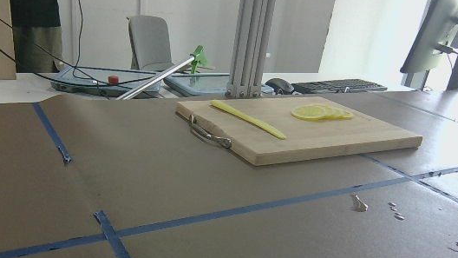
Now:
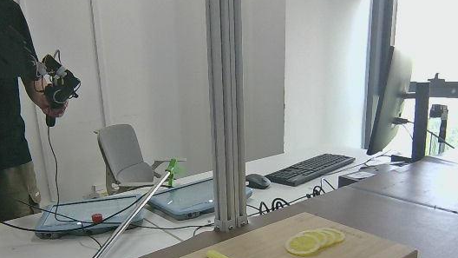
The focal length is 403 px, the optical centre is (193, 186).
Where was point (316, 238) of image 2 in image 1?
[323, 109]
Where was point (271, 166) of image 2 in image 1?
[299, 79]
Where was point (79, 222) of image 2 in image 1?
[95, 81]
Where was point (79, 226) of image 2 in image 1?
[94, 84]
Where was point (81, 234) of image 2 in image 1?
[95, 93]
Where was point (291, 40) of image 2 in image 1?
out of view
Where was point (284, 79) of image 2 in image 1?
[335, 2]
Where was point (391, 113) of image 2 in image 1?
[436, 38]
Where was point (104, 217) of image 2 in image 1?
[120, 81]
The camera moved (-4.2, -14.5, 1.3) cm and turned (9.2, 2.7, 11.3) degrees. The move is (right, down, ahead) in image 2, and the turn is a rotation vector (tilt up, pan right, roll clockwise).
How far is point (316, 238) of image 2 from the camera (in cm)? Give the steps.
Match in image 1: (323, 109)
Lens distortion: small
With the camera's turn undone = (323, 109) rotated by (-9.2, -2.7, -11.3) degrees = (289, 154)
Parallax in y = 154 - 238 = -84 px
Pixels from centre = 154 - 186 = -32 px
Depth = (focal length · move down - pixels from centre · move ahead) / parallax = (403 · (-14.5) - (-32) · 1.3) / (-84) = (-5843.5 - (-41.6)) / (-84) = -5801.9 / (-84) = 69.1 cm
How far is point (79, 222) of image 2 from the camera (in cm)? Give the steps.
Match in image 1: (95, 81)
Lens distortion: small
With the camera's turn undone = (95, 81) rotated by (-9.2, -2.7, -11.3) degrees = (65, 169)
Parallax in y = 169 - 222 = -53 px
Pixels from centre = 169 - 186 = -17 px
Depth = (focal length · move down - pixels from centre · move ahead) / parallax = (403 · (-14.5) - (-17) · 1.3) / (-53) = (-5843.5 - (-22.1)) / (-53) = -5821.4 / (-53) = 109.8 cm
